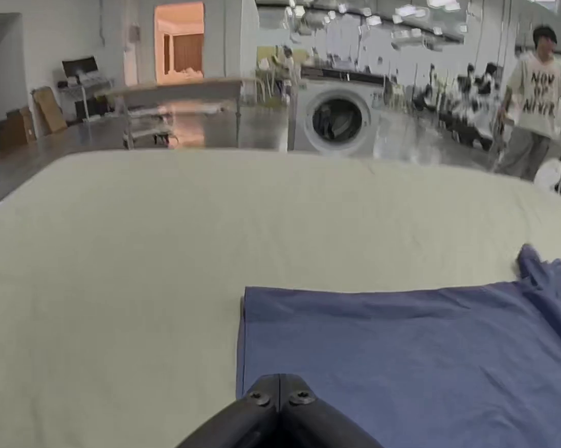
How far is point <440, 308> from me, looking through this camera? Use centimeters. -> 32.4
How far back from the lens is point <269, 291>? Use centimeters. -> 33.2
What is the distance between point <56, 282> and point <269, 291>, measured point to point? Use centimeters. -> 29.9
